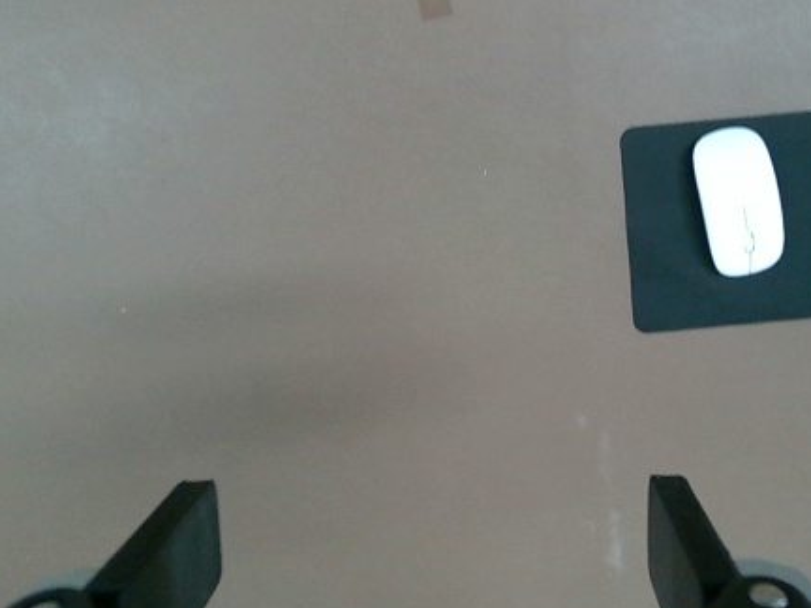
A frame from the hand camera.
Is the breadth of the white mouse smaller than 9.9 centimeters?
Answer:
yes
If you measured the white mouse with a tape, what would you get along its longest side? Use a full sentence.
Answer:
Judging from the image, the white mouse is about 11.2 centimeters long.
